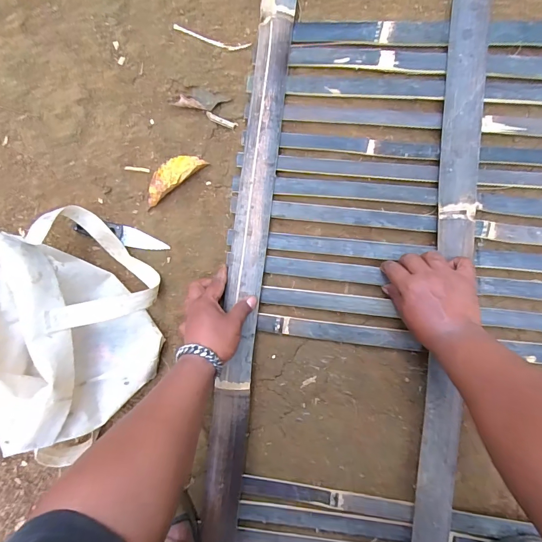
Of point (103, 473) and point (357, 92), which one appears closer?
point (103, 473)

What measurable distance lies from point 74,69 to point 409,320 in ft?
2.07

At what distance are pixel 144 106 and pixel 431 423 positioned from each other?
2.065 ft

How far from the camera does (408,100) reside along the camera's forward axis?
0.53 metres

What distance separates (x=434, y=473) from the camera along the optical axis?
0.48 metres

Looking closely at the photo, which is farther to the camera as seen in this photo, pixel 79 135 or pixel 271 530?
pixel 79 135

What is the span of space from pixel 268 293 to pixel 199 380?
0.575 ft

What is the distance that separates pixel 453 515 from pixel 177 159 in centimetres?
63.9

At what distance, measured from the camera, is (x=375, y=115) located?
1.752ft

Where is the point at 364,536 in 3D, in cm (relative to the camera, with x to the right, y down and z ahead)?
(13.3, 37.8, 51.4)

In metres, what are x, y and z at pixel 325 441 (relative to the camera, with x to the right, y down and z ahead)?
(0.079, 0.246, 0.520)

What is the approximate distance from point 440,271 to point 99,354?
47.4 cm

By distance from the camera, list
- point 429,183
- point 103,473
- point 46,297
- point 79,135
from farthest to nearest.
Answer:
point 79,135
point 429,183
point 46,297
point 103,473

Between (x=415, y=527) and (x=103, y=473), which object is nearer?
(x=103, y=473)

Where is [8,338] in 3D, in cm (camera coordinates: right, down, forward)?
(-34.6, 8.9, 47.5)

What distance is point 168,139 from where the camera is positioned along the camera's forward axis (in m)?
0.57

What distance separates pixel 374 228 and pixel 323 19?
0.33 meters

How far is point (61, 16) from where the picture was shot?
0.59 m

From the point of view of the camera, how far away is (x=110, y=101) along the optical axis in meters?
0.57

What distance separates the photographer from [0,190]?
1.930ft

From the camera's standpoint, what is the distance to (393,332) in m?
0.51

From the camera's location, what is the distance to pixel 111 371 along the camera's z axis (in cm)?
51.2

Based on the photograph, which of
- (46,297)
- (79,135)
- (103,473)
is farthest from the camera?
(79,135)
